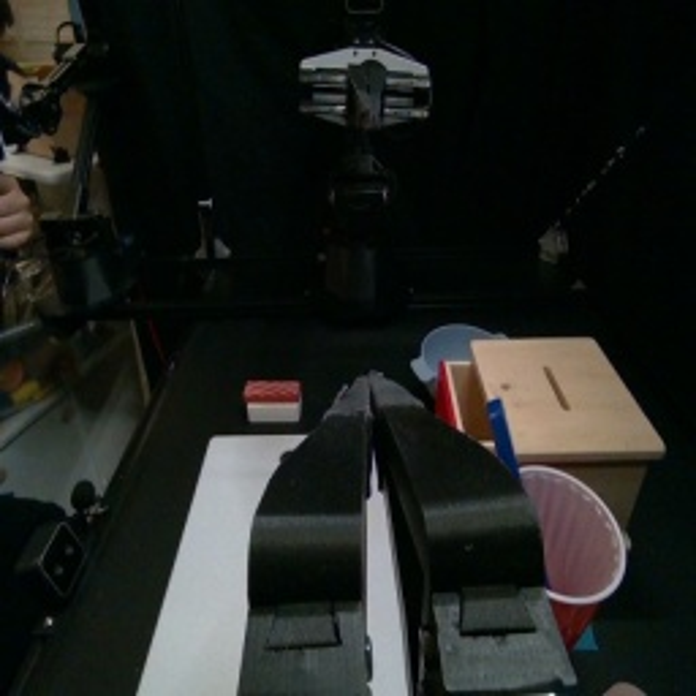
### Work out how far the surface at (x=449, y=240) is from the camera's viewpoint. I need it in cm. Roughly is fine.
The depth is 94 cm.

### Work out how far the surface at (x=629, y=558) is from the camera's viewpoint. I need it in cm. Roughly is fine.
The depth is 44 cm.

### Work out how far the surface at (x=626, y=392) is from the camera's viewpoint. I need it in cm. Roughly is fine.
The depth is 46 cm.

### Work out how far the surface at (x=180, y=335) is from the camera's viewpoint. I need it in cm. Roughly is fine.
The depth is 76 cm.

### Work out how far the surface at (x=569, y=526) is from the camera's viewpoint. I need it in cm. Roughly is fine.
The depth is 36 cm.

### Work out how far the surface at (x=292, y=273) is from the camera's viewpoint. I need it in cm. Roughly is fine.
The depth is 89 cm.

